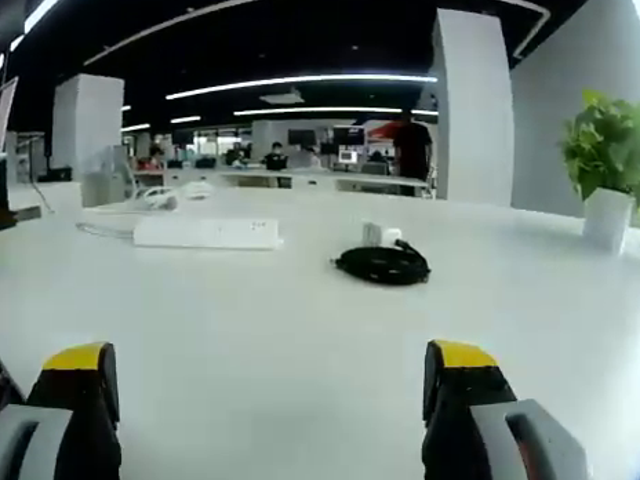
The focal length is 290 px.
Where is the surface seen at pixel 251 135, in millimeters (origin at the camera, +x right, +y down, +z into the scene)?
(-1209, -1901, 4964)

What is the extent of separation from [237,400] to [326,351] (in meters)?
0.070

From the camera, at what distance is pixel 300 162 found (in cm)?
348.4

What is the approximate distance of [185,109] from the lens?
4.538m

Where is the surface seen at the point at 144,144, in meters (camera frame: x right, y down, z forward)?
(-3.203, -1.771, 4.458)

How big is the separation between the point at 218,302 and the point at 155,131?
5.636 metres

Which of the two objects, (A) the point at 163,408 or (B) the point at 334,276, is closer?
(A) the point at 163,408

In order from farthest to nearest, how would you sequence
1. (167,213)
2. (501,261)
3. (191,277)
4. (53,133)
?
1. (53,133)
2. (167,213)
3. (501,261)
4. (191,277)

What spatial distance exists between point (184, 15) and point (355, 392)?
3.818m

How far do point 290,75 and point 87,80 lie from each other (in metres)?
3.544

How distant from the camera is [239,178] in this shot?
289.4 centimetres

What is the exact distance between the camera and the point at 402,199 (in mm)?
1003

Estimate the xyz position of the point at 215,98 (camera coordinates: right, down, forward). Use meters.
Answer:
(-1.814, -2.564, 4.574)

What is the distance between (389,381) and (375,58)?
15.498ft

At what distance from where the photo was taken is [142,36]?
2639mm

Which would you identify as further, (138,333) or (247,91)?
(247,91)

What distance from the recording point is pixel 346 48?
3.576m

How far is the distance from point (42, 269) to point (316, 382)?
1.119ft

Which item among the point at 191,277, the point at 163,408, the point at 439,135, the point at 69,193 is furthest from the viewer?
the point at 439,135

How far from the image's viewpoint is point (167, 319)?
0.196m

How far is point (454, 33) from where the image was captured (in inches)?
82.45

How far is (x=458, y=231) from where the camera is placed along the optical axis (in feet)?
1.786

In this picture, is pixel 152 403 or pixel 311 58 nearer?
pixel 152 403
